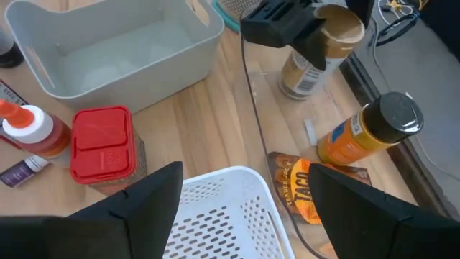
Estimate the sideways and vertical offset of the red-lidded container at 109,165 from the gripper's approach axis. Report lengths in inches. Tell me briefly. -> You'd move 4.1in left and 1.4in down.
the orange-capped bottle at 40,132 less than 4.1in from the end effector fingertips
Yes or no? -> No
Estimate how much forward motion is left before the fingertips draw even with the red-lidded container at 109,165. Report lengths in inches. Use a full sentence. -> The forward offset of the red-lidded container from the gripper's fingertips along the gripper's axis is 2.6in.
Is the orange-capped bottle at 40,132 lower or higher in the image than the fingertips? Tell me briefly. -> The orange-capped bottle at 40,132 is higher in the image.
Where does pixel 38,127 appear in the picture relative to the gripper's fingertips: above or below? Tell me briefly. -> Pixel 38,127 appears above the gripper's fingertips in the picture.
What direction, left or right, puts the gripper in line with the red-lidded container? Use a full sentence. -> From the hand's current position, the red-lidded container is to the left.
